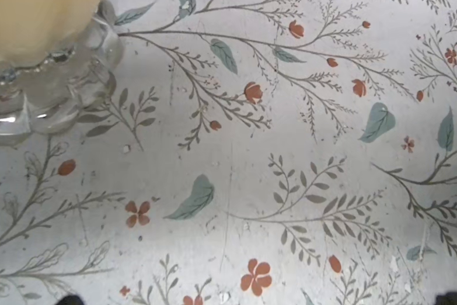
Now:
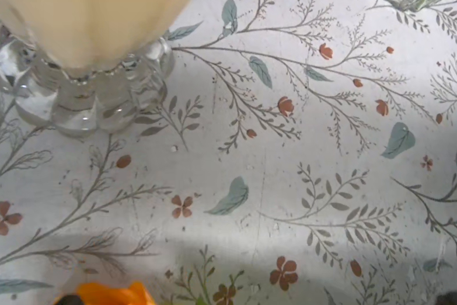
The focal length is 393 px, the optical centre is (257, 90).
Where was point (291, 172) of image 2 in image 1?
[261, 165]
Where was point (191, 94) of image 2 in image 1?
[144, 86]
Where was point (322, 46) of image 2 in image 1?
[292, 24]
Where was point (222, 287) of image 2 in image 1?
[187, 299]
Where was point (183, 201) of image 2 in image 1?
[139, 207]
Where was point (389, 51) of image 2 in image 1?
[365, 26]
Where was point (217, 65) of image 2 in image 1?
[174, 50]
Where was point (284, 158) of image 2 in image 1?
[253, 150]
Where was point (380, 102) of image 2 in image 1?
[357, 82]
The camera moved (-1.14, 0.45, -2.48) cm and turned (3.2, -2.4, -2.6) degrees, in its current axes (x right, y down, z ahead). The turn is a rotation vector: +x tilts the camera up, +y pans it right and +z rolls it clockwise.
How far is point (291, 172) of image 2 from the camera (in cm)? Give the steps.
Match in image 1: (261, 165)
Lens distortion: small, but non-square pixels can throw off triangulation
Depth: about 24.2 cm
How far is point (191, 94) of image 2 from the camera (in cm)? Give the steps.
Match in image 1: (144, 86)
Lens distortion: small
Without the rotation = (144, 86) rotated by (-3.2, 2.4, 2.6) degrees = (161, 103)
Shift in x = 161 - 191 = -30 px
Pixels from centre = 161 - 257 = -96 px
Depth = (focal length * move right - pixels from centre * move ahead) / shift = (393 * (-1.14) - (-96) * (-2.48)) / (-30) = (-448.02 - 238.08) / (-30) = -686.1 / (-30) = 22.9 cm
